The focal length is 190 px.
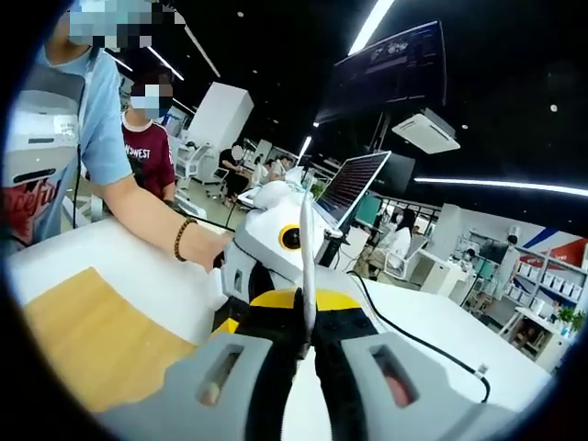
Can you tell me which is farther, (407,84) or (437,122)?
(437,122)

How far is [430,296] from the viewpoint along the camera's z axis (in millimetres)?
636

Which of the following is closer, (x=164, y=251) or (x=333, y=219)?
(x=164, y=251)

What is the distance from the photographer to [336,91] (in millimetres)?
744

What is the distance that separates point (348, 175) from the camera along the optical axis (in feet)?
2.129

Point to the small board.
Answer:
[91, 344]

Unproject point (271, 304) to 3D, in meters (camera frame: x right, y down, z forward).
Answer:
(-0.015, 0.048, 0.084)

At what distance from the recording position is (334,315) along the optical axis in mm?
77

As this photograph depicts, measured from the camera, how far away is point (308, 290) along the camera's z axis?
0.078m

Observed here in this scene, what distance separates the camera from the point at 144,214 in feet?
0.779

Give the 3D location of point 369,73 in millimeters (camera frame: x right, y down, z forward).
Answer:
(244, -484, 561)

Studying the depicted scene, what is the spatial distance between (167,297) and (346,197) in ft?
1.576

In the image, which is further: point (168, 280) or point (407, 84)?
point (407, 84)

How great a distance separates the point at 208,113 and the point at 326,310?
204.57 inches

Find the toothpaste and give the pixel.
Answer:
[307,266]

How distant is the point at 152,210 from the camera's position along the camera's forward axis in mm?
245

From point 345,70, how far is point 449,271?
10.253ft

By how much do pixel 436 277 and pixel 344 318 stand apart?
3464 mm

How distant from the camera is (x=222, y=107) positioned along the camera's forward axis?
4083 millimetres
